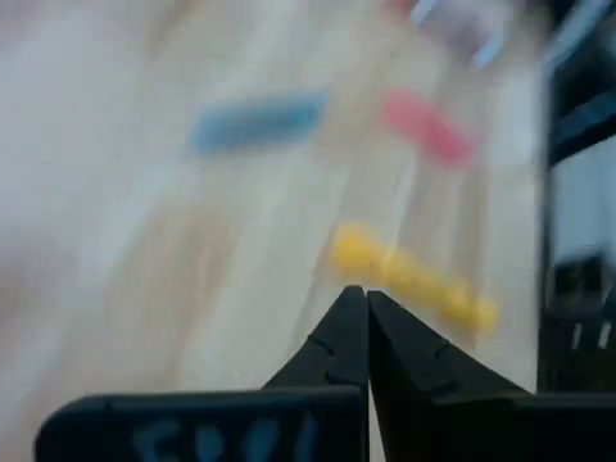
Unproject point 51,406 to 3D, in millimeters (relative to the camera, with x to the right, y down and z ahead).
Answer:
(-91, 62, 151)

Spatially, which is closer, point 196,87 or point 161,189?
point 161,189

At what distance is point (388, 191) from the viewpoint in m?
0.27

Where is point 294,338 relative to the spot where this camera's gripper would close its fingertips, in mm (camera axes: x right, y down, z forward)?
(-23, 32, 94)

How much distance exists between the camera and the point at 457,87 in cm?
35.3

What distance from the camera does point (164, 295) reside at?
0.18m

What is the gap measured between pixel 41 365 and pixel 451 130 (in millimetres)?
302

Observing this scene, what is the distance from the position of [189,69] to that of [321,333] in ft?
0.63

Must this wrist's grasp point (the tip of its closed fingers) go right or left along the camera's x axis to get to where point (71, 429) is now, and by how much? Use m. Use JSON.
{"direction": "left", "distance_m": 0.037}

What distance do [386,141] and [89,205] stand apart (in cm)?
18.7

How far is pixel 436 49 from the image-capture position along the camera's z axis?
0.36 meters

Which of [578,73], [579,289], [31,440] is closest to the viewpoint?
[31,440]

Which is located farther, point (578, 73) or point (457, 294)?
point (578, 73)

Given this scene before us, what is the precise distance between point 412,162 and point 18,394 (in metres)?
0.25

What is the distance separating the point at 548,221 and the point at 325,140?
22.8 centimetres

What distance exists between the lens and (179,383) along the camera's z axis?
0.17 metres

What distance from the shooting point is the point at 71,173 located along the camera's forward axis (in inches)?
7.11

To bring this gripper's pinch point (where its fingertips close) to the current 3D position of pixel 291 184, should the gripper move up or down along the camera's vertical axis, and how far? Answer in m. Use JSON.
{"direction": "up", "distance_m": 0.046}

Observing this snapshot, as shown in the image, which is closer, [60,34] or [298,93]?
[60,34]

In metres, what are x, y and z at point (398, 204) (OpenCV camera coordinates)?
(0.059, -0.017, 0.269)

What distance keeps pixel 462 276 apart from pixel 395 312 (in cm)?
20.5

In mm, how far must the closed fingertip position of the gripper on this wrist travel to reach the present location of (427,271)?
160

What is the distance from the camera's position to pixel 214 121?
0.733 feet

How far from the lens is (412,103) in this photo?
31.4 centimetres

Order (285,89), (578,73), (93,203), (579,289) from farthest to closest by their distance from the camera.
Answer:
1. (578,73)
2. (579,289)
3. (285,89)
4. (93,203)

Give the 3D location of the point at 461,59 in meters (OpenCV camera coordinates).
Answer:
(0.141, -0.157, 0.373)

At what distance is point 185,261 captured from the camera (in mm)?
191
